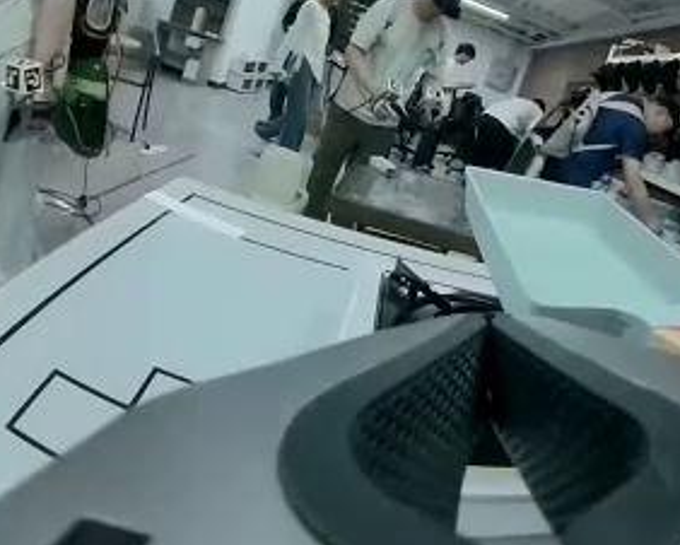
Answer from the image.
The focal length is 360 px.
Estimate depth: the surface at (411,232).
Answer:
43.9 inches
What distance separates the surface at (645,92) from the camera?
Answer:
66.8 inches
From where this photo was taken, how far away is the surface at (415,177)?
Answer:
61.0 inches
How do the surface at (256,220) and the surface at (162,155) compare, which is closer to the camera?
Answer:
the surface at (256,220)
